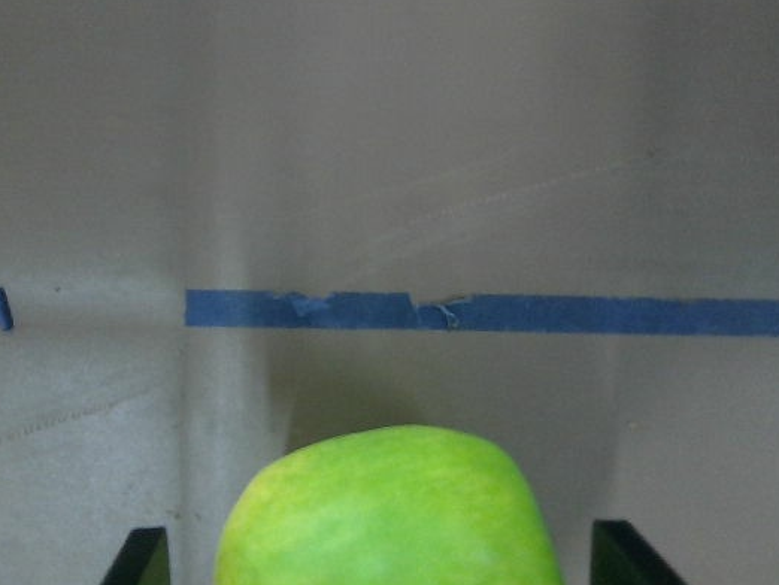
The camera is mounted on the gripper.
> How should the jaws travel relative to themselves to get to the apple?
Head 0.2 inches to the right, 0.2 inches up and 0.3 inches back.
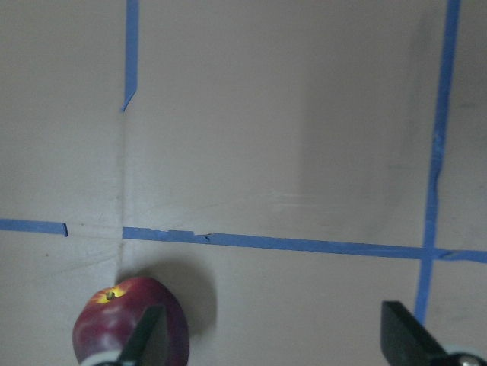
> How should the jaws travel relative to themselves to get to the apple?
Head 4.2 inches to the left, 1.7 inches down and 3.2 inches forward.
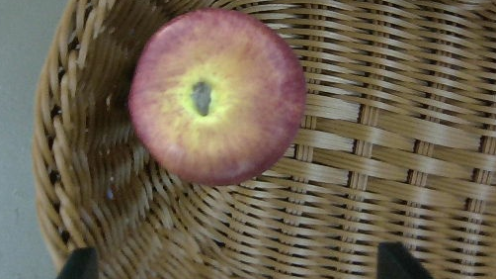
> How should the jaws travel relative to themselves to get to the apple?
Head 0.2 inches to the left, 2.1 inches up and 0.6 inches forward.
